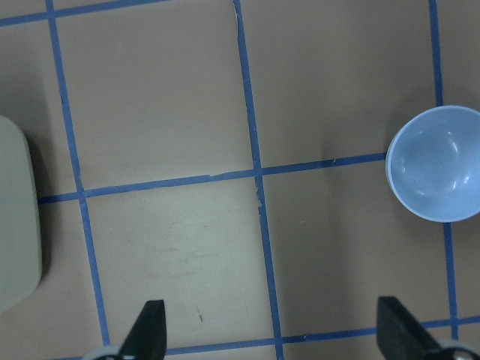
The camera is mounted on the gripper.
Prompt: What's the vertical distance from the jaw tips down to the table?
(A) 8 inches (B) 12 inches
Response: (B)

